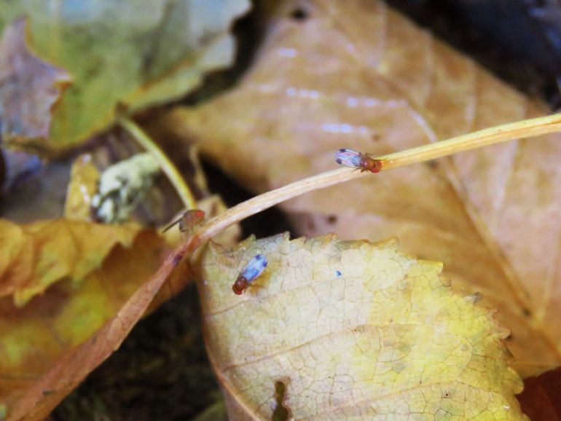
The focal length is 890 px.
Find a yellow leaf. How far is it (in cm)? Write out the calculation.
Position in the image: (350, 336)
Endpoints: (205, 304), (516, 374)
Size in the image = √((516 − 205)² + (374 − 304)²) = 319 px
Real size ≈ 1.9 cm
Depth = focal length × real size / size in the image = 890 × 1.9 / 319 = 5.3 cm
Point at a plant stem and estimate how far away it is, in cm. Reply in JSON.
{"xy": [161, 161], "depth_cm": 6.8}
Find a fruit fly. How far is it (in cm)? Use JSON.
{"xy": [357, 160], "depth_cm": 5.6}
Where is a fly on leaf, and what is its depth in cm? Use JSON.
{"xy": [249, 274], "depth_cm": 5.4}
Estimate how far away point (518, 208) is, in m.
0.067
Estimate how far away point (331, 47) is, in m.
0.074
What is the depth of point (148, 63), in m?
0.076
